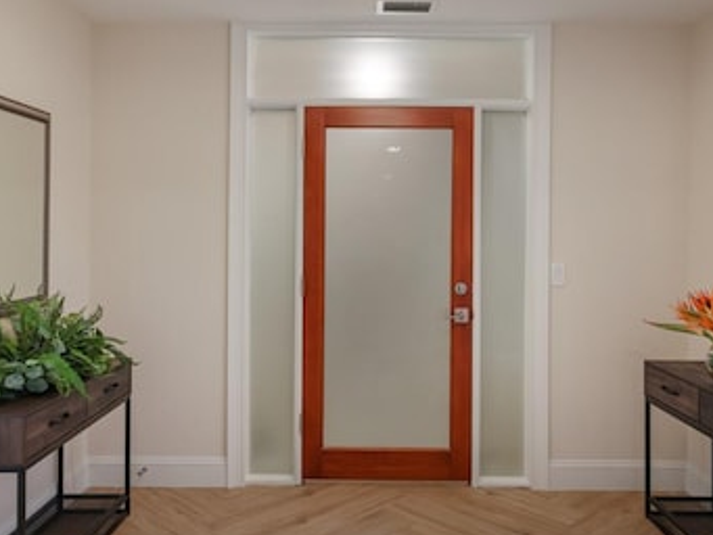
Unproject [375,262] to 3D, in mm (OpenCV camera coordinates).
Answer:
(107, -35, 3645)

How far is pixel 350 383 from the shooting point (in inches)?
145

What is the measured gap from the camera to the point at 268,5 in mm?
3261

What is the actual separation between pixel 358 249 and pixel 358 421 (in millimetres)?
971

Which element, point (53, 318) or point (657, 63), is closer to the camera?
point (53, 318)

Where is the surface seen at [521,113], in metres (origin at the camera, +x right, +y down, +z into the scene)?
(0.93, -0.87, 3.61)

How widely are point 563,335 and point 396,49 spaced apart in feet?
6.09

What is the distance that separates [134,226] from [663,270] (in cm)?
295

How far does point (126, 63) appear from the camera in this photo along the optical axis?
355cm

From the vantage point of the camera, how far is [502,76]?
3.61 meters

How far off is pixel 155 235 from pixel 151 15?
118 cm

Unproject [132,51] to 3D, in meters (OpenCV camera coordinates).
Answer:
(-1.24, -1.20, 3.55)

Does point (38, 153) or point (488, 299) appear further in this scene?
point (488, 299)

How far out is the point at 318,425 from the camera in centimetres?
369

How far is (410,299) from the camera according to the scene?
3655 mm

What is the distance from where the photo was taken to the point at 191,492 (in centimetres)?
358

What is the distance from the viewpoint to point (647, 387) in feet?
10.6

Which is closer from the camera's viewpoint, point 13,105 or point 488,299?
point 13,105

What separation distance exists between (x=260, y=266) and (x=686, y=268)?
2.38 metres

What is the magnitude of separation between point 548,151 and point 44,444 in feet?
9.16

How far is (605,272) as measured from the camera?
3.59 meters
